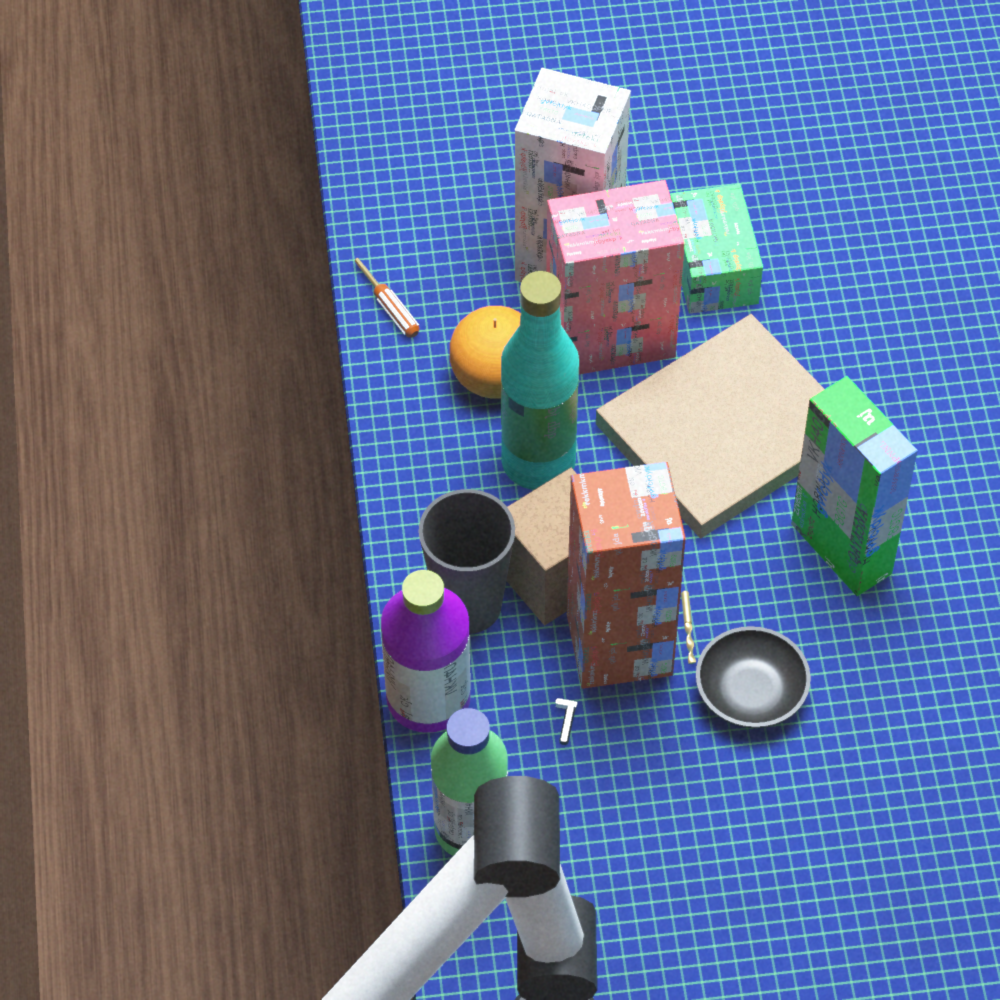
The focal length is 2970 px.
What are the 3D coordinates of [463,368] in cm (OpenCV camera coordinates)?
(-2.9, -10.6, 238.7)

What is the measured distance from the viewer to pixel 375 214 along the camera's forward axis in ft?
8.30

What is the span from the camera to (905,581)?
7.650 feet

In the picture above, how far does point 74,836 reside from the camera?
3046 mm

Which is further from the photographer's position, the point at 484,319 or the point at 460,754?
the point at 484,319

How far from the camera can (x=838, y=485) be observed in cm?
224.7

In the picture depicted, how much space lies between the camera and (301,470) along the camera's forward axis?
3287 mm

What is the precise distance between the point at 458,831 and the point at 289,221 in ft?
4.74

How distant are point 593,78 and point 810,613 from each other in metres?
0.57

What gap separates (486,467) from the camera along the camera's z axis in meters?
2.39

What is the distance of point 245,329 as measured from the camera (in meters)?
3.39

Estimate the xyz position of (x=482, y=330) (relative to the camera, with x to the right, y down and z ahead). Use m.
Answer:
(-0.014, -0.136, 2.380)

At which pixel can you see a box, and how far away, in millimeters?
(564, 154), 2331 millimeters

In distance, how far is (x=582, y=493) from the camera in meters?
2.14

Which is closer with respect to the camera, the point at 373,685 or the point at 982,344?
the point at 982,344

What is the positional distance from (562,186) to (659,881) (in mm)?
563

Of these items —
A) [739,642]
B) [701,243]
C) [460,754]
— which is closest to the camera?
[460,754]

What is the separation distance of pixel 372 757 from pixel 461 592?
0.88 metres
